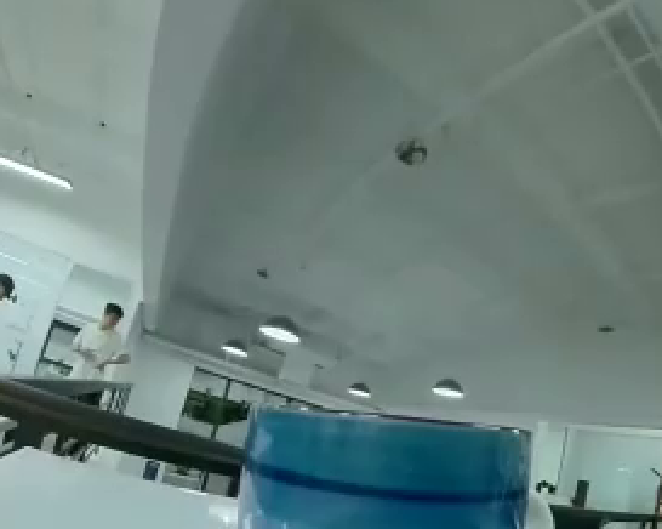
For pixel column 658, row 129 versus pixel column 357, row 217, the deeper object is pixel column 357, row 217.
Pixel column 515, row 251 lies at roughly 3.5 m from the camera.
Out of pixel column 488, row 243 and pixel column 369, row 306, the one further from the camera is pixel column 369, row 306.
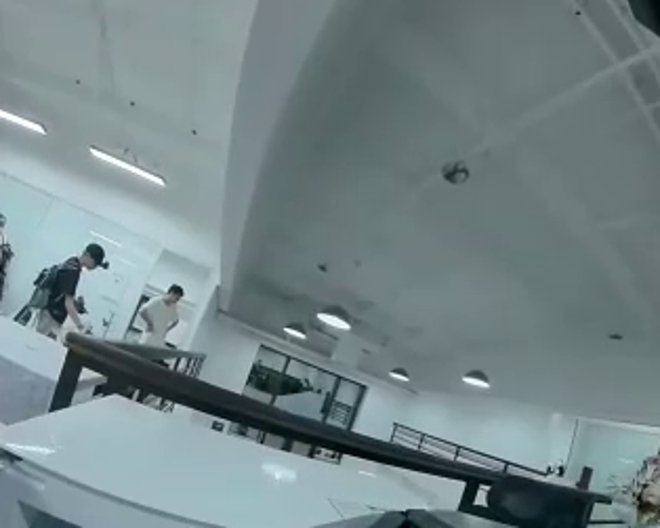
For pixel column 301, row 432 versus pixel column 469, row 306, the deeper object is pixel column 469, row 306.
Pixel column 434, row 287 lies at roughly 4.5 m from the camera.
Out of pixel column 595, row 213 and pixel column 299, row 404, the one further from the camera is pixel column 299, row 404.
